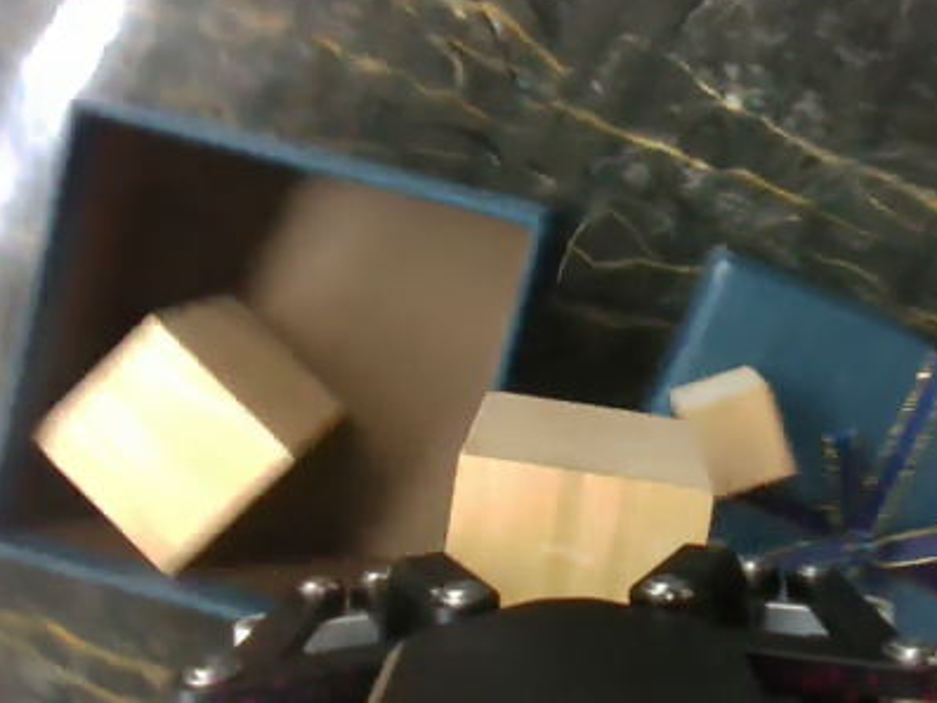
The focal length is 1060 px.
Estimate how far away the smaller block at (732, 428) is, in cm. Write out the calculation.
True size ≈ 3.4 cm
Endpoints: (715, 376), (751, 486)
Apparent size = √((751 − 715)² + (486 − 376)²) = 116 px
Distance from the camera = focal length × true size ÷ apparent size = 1060 × 3.4 ÷ 116 = 31.1 cm
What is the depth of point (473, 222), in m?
0.368
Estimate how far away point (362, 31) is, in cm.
36.8
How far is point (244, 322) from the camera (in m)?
0.363
